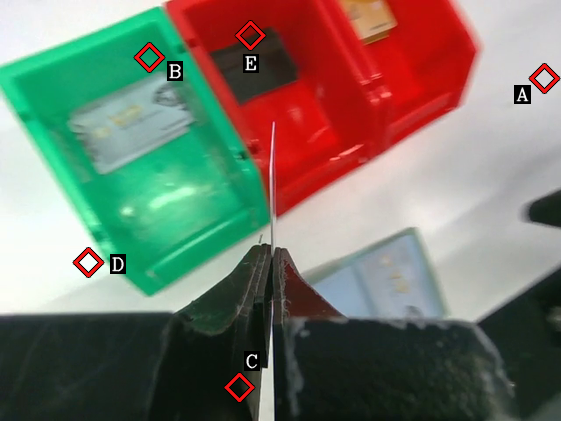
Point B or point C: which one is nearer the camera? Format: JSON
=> {"result": "point C"}
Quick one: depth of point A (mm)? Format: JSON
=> {"result_mm": 433}
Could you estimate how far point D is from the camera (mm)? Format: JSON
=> {"result_mm": 291}
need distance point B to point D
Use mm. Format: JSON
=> {"result_mm": 179}
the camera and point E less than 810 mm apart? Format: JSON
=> {"result": true}
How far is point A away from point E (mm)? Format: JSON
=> {"result_mm": 380}
